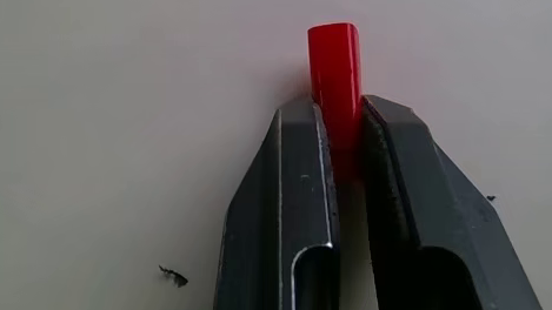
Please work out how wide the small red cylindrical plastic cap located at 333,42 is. 1.0 cm
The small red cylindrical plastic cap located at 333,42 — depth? 10.0 cm
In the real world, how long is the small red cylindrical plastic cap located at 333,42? 2.9 cm
